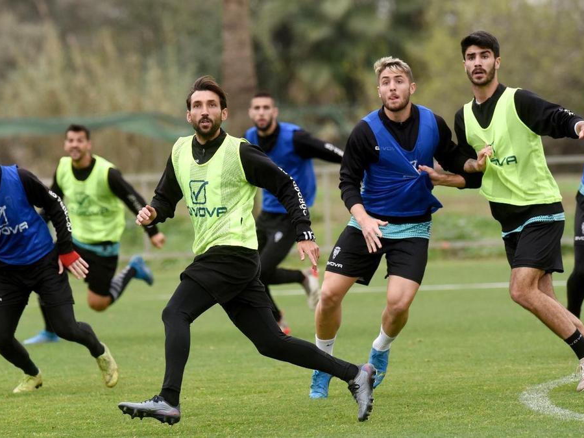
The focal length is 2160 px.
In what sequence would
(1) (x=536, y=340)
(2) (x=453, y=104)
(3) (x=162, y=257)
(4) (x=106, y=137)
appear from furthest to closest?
(2) (x=453, y=104)
(4) (x=106, y=137)
(3) (x=162, y=257)
(1) (x=536, y=340)

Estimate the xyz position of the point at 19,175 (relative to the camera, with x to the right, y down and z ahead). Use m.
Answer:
(-2.13, -0.34, 16.80)

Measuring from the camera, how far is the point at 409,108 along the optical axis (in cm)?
1506

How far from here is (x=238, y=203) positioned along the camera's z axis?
13.5 metres

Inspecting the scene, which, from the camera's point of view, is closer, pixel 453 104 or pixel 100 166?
pixel 100 166

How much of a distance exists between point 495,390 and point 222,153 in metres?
2.85

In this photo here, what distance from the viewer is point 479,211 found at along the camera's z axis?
42430mm

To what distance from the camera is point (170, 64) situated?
208ft

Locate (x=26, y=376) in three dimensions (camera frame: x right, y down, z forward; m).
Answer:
(-2.12, 1.26, 17.21)

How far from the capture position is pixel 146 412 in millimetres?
12232

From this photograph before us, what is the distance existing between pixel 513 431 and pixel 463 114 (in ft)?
12.4

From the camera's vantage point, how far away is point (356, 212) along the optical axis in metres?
14.4

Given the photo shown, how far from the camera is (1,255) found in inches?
671

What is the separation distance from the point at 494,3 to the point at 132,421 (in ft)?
180

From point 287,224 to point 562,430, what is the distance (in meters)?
10.9

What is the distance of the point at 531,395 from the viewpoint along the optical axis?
14.4 metres

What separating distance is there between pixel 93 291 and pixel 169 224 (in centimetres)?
2131

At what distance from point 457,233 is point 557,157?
12.6 ft

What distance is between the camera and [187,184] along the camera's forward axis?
1366 cm

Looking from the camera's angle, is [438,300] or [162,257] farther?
[162,257]

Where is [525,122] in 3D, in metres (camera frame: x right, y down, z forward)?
(1.59, -0.66, 14.75)

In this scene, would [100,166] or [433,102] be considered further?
[433,102]

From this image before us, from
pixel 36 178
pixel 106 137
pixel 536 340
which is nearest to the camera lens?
pixel 36 178
